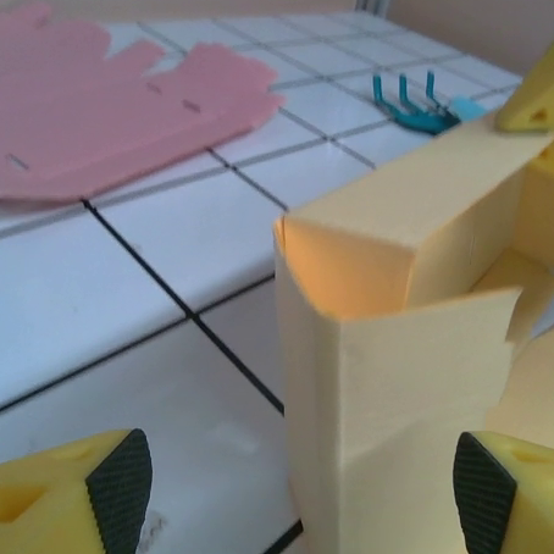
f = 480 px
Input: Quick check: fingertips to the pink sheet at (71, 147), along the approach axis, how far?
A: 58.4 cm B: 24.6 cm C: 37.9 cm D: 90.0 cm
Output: B
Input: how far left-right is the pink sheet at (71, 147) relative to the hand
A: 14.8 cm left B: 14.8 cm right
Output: A
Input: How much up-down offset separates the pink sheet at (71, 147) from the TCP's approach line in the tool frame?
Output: 1.0 cm up
